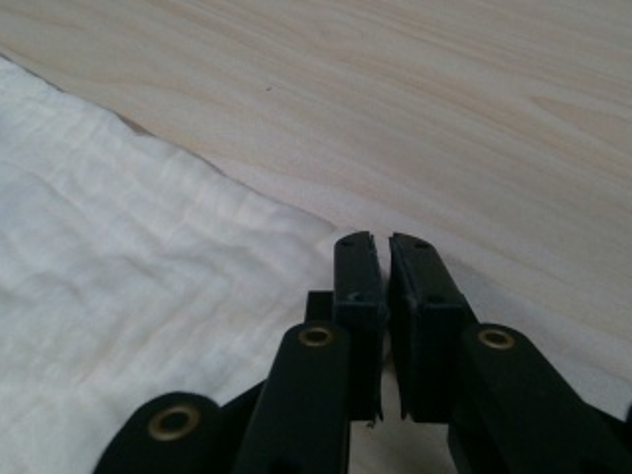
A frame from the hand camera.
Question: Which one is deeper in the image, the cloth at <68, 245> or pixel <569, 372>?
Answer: It's the cloth at <68, 245>.

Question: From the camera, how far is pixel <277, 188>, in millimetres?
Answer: About 134 millimetres from the camera.

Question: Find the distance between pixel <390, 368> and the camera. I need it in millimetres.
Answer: 89 millimetres from the camera.

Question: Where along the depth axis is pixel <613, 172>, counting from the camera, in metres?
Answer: That's 0.120 metres.

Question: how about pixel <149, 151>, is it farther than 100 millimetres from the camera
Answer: yep

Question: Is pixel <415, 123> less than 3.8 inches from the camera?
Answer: nope

